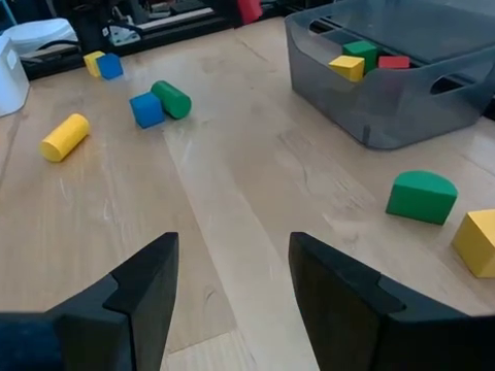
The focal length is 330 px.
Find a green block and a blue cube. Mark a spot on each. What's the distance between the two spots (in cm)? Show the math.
Green block: at (424, 192), depth ≈ 23.0 cm
Blue cube: at (144, 103), depth ≈ 39.7 cm
Gap in the image plane ≈ 24.6 cm
Depth gap = 39.7 - 23.0 = 16.7 cm
Straight-line distance = sqrt(gap in the image plane^2 + depth gap^2) = sqrt(24.6^2 + 16.7^2) = 29.7 cm
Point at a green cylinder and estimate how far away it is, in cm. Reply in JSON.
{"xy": [176, 102], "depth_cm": 40.0}
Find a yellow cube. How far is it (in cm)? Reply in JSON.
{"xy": [491, 242], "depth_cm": 19.2}
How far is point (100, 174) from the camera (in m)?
0.353
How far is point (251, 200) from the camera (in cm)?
29.0
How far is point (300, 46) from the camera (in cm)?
38.1
